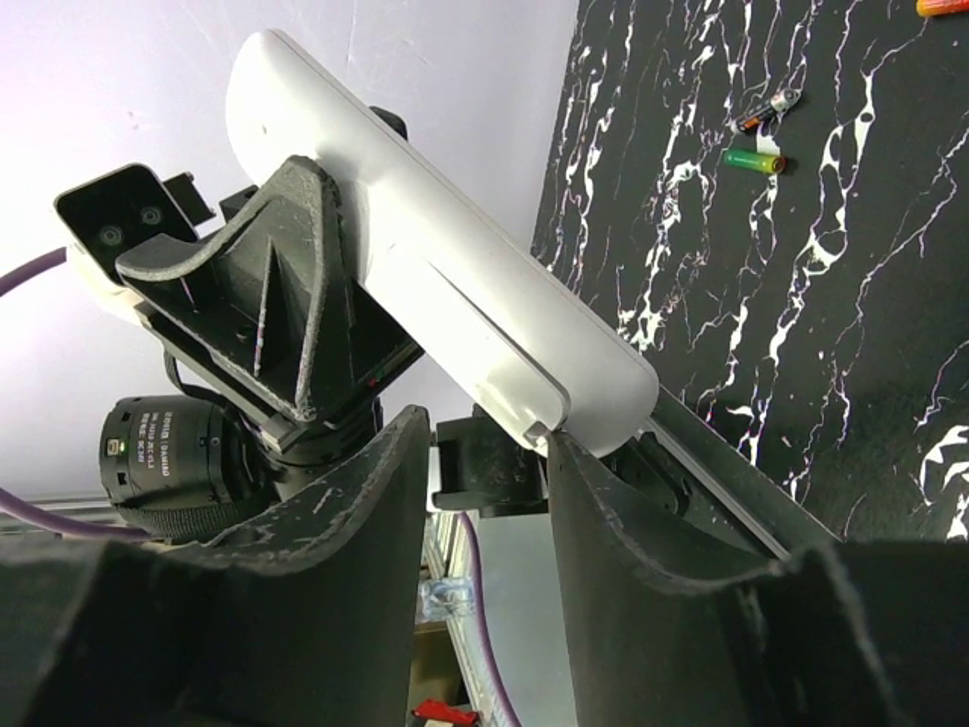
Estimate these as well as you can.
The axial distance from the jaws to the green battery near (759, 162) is 0.24m.
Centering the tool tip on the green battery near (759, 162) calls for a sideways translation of 0.16m right.
